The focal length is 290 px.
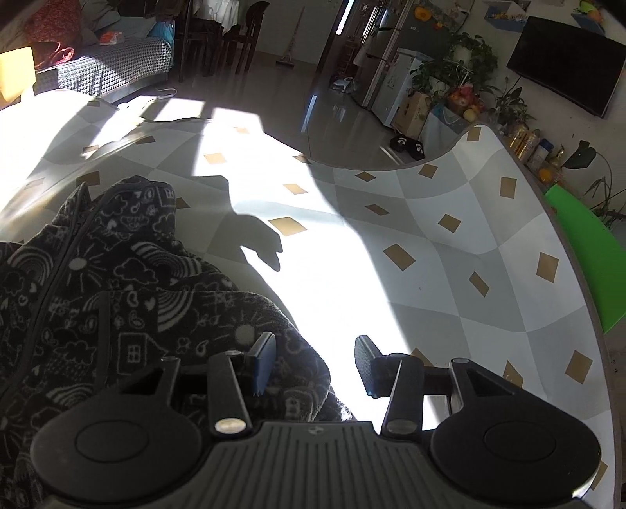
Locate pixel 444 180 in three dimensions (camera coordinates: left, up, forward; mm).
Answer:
(-302, 228, 598)

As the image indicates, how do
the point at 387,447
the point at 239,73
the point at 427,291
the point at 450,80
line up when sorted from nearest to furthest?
the point at 387,447 < the point at 427,291 < the point at 450,80 < the point at 239,73

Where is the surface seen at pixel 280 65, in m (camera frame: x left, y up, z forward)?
(0.364, 2.441, 2.696)

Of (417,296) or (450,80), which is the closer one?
(417,296)

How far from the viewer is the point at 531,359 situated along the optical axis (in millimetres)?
346

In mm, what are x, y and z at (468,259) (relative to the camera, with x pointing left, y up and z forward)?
(-276, 37, 471)

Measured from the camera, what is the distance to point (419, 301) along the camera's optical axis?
0.35 meters

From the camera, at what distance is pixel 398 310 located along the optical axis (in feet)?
1.09

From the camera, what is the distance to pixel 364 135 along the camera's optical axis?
5.710 ft

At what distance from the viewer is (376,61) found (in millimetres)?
2031

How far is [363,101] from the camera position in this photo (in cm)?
223.3

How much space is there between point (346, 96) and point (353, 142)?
132.6 centimetres

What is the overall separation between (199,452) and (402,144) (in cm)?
197.0

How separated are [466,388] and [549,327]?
450 millimetres

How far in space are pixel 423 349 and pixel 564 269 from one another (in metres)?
0.30

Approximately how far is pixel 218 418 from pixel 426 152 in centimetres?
197.0

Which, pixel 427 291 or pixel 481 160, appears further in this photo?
pixel 481 160

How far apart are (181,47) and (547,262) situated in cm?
229.1

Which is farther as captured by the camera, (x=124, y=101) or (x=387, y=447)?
(x=124, y=101)

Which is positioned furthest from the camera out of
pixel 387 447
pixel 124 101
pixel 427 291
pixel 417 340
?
pixel 124 101

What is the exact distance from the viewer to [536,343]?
1.207 ft

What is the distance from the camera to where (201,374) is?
87 mm

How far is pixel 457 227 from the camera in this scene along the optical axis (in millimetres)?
526
